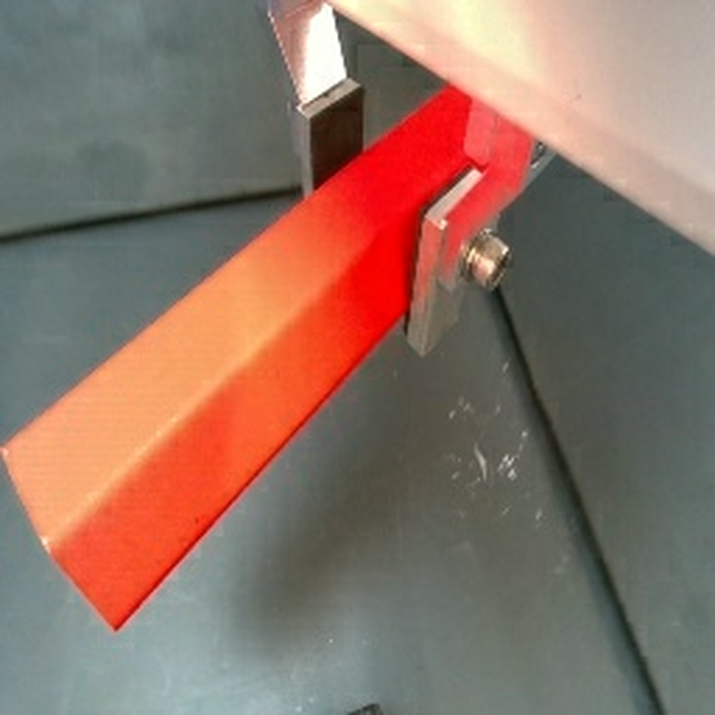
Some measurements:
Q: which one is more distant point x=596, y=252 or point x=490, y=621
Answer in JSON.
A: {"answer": "point x=596, y=252"}
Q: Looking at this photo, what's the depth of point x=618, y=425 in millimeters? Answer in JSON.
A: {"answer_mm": 212}
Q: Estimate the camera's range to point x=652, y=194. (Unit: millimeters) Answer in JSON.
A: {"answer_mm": 60}
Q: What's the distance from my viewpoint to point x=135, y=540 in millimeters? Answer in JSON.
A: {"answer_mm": 92}
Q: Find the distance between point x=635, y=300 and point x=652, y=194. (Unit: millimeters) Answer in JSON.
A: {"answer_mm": 188}
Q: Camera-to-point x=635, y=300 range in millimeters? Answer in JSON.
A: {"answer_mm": 218}
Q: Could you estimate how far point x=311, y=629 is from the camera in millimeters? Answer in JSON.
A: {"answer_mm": 199}
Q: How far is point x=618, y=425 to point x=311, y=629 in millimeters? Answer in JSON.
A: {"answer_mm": 165}
